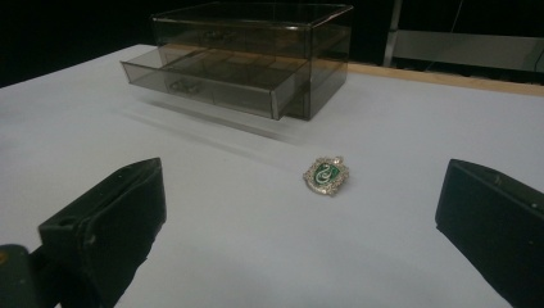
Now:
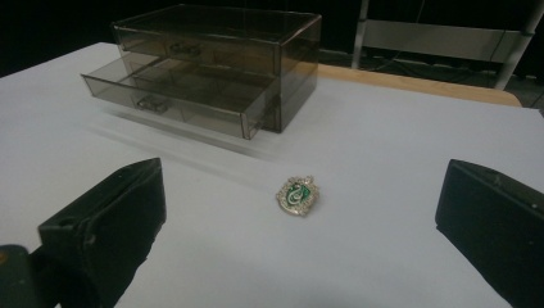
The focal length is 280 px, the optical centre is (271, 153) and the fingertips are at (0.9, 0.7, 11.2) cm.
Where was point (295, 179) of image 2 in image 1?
[323, 159]
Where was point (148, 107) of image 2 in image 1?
[180, 89]
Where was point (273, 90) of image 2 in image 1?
[304, 75]
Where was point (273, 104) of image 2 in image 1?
[303, 90]
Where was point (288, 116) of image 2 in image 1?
[316, 105]
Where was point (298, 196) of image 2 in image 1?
[326, 176]
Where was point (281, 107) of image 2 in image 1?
[311, 92]
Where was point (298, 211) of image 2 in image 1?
[326, 190]
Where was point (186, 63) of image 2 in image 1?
[219, 53]
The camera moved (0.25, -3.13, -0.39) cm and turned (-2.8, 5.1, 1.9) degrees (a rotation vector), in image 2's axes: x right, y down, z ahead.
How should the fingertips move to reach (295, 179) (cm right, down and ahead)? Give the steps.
Match in image 1: (323, 159)
Lens distortion: small
Corrected for the turn = (323, 159) rotated by (2.8, -5.1, -1.9) degrees = (298, 144)
Parallax in y = 144 - 179 = -35 px
Pixels from centre = 144 - 153 = -9 px
Depth = (focal length * move down - pixels from centre * move ahead) / parallax = (280 * (-3.13) - (-9) * (-0.39)) / (-35) = (-876.4 - 3.51) / (-35) = -879.91 / (-35) = 25.1 cm
Right of the camera = (x - centre x) * depth / focal length = (295 - 271) * 25.1 / 280 = 2.2 cm
Down from the camera = (y - centre y) * depth / focal length = (179 - 153) * 25.1 / 280 = 2.3 cm
From the fingertips = (right, down, depth) - fingertips = (2.2, 2.3, 25.1) - (0.9, 0.7, 11.2) = (1.3, 1.6, 13.9) cm
Between the fingers? no
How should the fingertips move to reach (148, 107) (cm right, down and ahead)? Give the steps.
Match in image 1: (180, 89)
Lens distortion: small
Corrected for the turn = (180, 89) rotated by (2.8, -5.1, -1.9) degrees = (148, 76)
Parallax in y = 76 - 107 = -31 px
Pixels from centre = 76 - 153 = -77 px
Depth = (focal length * move down - pixels from centre * move ahead) / parallax = (280 * (-3.13) - (-77) * (-0.39)) / (-31) = (-876.4 - 30.03) / (-31) = -906.43 / (-31) = 29.2 cm
Right of the camera = (x - centre x) * depth / focal length = (148 - 271) * 29.2 / 280 = -12.8 cm
Down from the camera = (y - centre y) * depth / focal length = (107 - 153) * 29.2 / 280 = -4.8 cm
From the fingertips = (right, down, depth) - fingertips = (-12.8, -4.8, 29.2) - (0.9, 0.7, 11.2) = (-13.7, -5.5, 18.0) cm
Between the fingers? no
